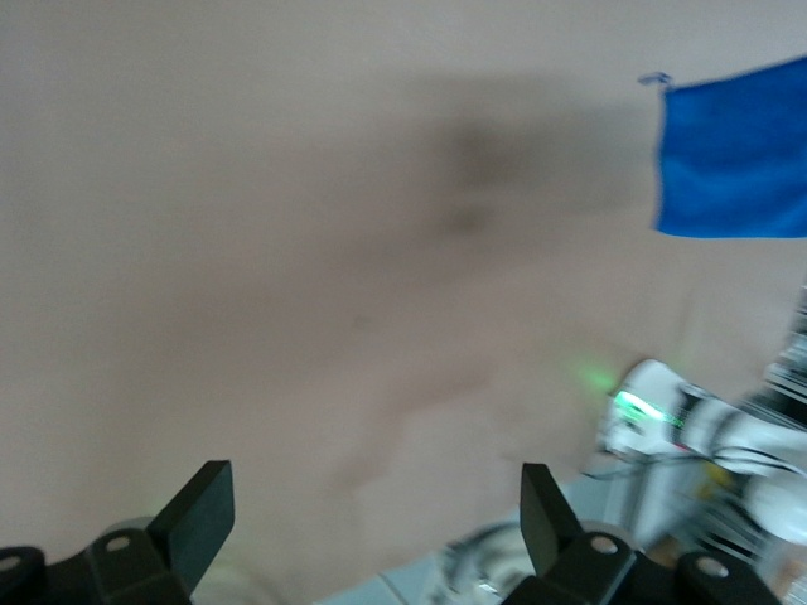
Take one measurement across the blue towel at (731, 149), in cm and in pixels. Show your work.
Real size ~ 16.3 cm
Edges: (731, 78), (731, 236)
Apparent size = 236 - 78 = 158 px
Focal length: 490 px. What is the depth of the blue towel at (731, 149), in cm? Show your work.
Distance from the camera = focal length * real size / apparent size = 490 * 16.3 / 158 = 50.6 cm
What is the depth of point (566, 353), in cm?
91.8
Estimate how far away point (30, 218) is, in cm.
44.7
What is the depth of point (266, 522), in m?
0.702
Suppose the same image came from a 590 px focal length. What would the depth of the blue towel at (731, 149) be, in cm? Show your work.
Distance from the camera = focal length * real size / apparent size = 590 * 16.3 / 158 = 60.9 cm
